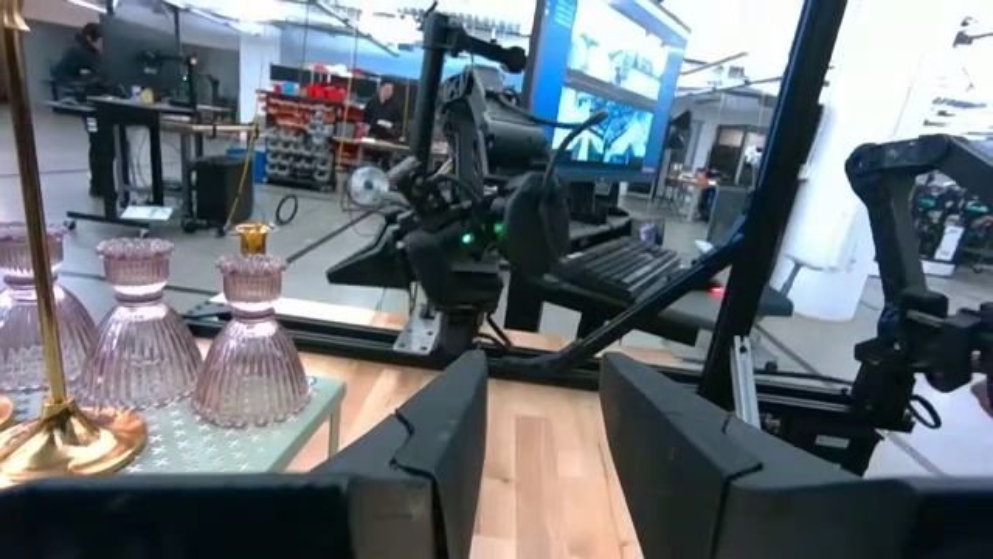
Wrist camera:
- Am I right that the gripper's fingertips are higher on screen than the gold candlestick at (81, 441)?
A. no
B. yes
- B
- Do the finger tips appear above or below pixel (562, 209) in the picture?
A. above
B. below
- B
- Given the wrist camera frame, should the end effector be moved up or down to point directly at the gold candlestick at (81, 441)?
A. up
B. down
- B
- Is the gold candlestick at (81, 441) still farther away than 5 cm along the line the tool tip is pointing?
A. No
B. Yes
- B
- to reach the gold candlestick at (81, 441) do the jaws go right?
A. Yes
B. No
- B
